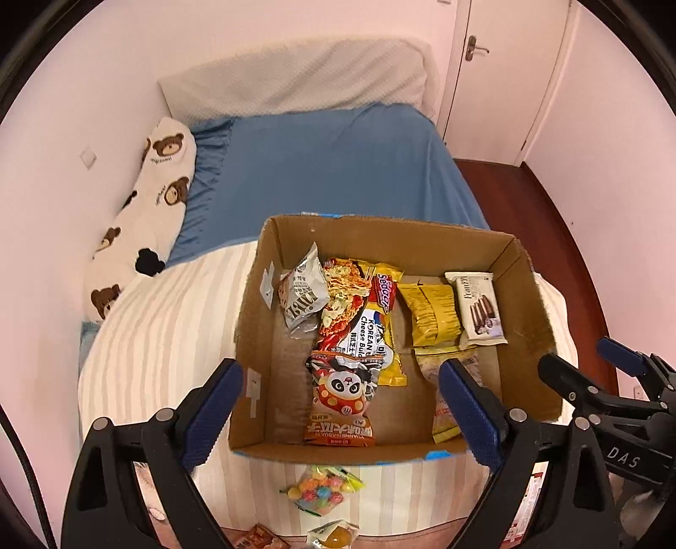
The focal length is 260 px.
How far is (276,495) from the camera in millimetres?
238

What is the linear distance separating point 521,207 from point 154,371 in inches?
84.22

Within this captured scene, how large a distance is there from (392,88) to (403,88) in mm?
71

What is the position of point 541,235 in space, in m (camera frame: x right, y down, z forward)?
(1.417, -0.366, 1.400)

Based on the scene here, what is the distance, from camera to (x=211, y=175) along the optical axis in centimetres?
100.4

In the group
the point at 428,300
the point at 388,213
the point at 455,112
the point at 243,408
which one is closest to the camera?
the point at 243,408

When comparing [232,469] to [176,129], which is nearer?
[232,469]

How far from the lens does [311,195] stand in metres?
0.920

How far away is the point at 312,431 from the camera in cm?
25.7

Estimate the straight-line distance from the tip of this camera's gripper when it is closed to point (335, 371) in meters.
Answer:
0.148

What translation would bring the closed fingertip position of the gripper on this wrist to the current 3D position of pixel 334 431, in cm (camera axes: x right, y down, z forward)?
(-0.7, 12.6, 12.6)

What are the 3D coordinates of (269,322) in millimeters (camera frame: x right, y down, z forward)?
(-88, 44, 308)

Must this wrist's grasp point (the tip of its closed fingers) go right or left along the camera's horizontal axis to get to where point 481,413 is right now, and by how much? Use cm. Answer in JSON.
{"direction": "right", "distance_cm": 4.8}

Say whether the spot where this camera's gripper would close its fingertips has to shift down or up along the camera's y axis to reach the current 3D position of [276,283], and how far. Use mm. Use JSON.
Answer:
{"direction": "up", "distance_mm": 40}

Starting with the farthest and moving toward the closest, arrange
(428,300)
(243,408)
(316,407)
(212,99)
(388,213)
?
(212,99) → (388,213) → (428,300) → (316,407) → (243,408)

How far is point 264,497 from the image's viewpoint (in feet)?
0.773

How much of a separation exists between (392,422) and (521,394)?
17.7 cm

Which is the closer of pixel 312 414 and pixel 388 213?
pixel 312 414

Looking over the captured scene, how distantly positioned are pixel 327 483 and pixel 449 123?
198.9 cm

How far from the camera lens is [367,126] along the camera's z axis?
1.108 meters

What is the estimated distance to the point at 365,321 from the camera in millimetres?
296

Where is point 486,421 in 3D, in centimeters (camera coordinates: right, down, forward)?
(4.7, 4.4, 6.6)

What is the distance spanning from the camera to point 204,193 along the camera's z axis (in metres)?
0.959

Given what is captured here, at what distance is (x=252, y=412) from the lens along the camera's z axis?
0.234 meters

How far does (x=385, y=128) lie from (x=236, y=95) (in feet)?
2.857

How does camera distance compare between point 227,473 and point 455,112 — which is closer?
point 227,473

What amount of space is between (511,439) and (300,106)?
1613 mm
